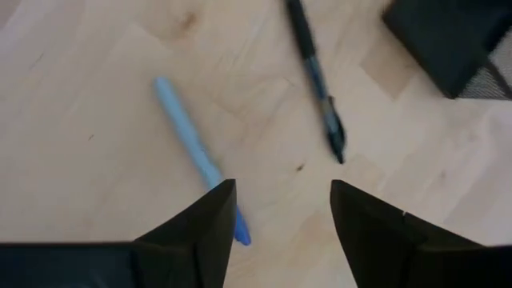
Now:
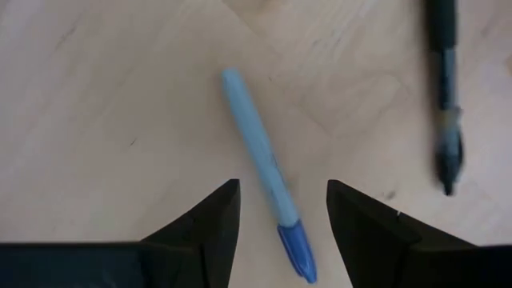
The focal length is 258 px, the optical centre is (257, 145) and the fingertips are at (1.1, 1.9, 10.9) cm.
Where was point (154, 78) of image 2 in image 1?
[103, 88]
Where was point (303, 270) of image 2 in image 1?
[239, 236]
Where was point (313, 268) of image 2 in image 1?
[247, 234]
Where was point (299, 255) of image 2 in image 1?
[236, 226]
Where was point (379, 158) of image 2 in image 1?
[284, 139]
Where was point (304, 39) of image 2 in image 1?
[213, 56]
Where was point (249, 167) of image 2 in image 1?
[182, 152]
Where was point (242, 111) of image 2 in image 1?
[172, 108]
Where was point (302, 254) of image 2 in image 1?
[238, 225]
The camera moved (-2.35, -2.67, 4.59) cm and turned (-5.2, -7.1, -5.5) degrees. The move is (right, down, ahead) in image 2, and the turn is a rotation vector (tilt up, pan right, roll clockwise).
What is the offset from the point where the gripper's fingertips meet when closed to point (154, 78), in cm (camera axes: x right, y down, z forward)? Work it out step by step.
Match in image 1: (103, 88)
Lens distortion: small
Without the rotation = (103, 88) rotated by (5.2, 7.1, 5.5) degrees = (147, 55)
Disparity in y = 55 - 78 = -23 px
Pixels from centre = 55 - 145 = -90 px
Depth = (focal length * move down - pixels from centre * move ahead) / disparity = (258 * (-2.67) - (-90) * 4.59) / (-23) = (-688.86 - (-413.1)) / (-23) = -275.76 / (-23) = 12.0 cm
Right of the camera = (x - centre x) * depth / focal length = (154 - 257) * 12.0 / 258 = -4.8 cm
Down from the camera = (y - centre y) * depth / focal length = (78 - 145) * 12.0 / 258 = -3.1 cm
Offset = (right, down, depth) - fingertips = (-4.8, -3.1, 12.0) - (1.1, 1.9, 10.9) = (-5.9, -5.0, 1.1) cm
Is that point where the fingertips would close? no
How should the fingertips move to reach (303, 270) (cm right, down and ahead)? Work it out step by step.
Match in image 1: (239, 236)
Lens distortion: small
Without the rotation = (239, 236) rotated by (5.2, 7.1, 5.5) degrees = (264, 210)
Disparity in y = 210 - 270 = -60 px
Pixels from centre = 210 - 145 = 65 px
Depth = (focal length * move down - pixels from centre * move ahead) / disparity = (258 * (-2.67) - 65 * 4.59) / (-60) = (-688.86 - 298.35) / (-60) = -987.21 / (-60) = 16.5 cm
Right of the camera = (x - centre x) * depth / focal length = (303 - 257) * 16.5 / 258 = 2.9 cm
Down from the camera = (y - centre y) * depth / focal length = (270 - 145) * 16.5 / 258 = 8.0 cm
Offset = (right, down, depth) - fingertips = (2.9, 8.0, 16.5) - (1.1, 1.9, 10.9) = (1.8, 6.1, 5.6) cm
Is that point where the fingertips would close? no
